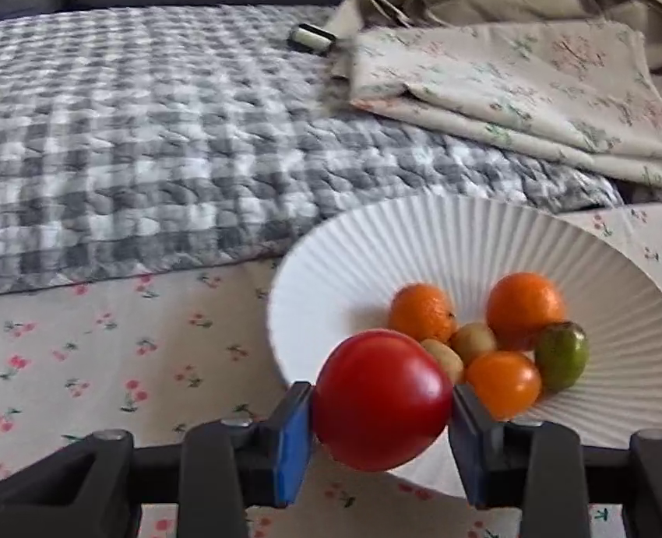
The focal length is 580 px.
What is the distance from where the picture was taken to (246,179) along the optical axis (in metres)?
0.368

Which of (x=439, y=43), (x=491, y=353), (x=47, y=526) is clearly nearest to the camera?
(x=47, y=526)

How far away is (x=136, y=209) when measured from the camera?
0.343 m

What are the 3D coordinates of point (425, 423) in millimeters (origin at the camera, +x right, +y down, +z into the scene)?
(22, 37, 135)

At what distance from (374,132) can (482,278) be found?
0.456 ft

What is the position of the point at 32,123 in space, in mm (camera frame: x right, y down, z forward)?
(-215, -102, 367)

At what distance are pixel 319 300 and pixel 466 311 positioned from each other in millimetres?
88

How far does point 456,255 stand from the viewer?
13.42 inches

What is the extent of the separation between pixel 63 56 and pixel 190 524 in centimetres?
58.0

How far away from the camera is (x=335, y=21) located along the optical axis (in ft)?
2.081

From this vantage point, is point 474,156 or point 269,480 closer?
point 269,480

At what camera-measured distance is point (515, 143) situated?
41.6 cm

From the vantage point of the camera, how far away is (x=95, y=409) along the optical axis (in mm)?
267

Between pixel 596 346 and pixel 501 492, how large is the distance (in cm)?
22.2

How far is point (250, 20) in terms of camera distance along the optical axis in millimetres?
677

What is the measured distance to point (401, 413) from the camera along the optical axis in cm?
13.4

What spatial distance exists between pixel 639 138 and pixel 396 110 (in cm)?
21.7

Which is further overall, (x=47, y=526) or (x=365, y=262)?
(x=365, y=262)

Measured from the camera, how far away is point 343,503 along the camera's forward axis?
0.771 feet

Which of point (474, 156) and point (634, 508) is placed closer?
point (634, 508)

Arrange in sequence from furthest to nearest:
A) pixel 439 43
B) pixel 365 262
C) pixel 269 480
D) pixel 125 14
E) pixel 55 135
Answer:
pixel 125 14 → pixel 439 43 → pixel 55 135 → pixel 365 262 → pixel 269 480

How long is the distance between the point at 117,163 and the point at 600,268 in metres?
0.306

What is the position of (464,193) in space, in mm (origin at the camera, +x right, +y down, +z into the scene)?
(91, -52, 388)
